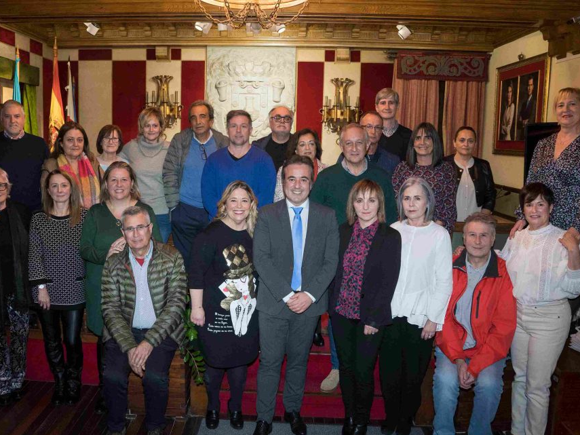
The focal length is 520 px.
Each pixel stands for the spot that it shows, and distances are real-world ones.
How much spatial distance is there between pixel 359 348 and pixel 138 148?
2266 millimetres

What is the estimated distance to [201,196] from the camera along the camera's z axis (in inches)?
147

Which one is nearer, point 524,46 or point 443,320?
point 443,320

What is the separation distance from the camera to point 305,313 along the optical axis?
277 centimetres

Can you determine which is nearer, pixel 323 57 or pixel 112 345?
pixel 112 345

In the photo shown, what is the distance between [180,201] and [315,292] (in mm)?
1513

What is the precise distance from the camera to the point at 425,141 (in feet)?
10.9

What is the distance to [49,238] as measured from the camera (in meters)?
2.98

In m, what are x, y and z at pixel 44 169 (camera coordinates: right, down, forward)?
(-1.72, -0.33, 3.50)

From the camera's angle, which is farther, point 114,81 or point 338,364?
point 114,81

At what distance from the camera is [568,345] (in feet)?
11.3

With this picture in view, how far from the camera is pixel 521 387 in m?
2.91

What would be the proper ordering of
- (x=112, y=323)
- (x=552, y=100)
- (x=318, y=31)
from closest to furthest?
(x=112, y=323)
(x=552, y=100)
(x=318, y=31)

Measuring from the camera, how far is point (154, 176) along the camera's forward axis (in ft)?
12.7

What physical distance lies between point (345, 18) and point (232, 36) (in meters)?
2.06

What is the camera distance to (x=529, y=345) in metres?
2.87

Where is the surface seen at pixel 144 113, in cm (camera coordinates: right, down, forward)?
(-109, -78, 382)

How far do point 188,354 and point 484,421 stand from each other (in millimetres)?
1663

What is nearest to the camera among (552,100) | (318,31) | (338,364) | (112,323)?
(112,323)

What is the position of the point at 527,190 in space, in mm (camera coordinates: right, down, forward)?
(1314, -151, 2973)

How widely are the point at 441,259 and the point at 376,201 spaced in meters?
0.44

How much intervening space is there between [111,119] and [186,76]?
138 centimetres

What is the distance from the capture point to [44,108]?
7.61m
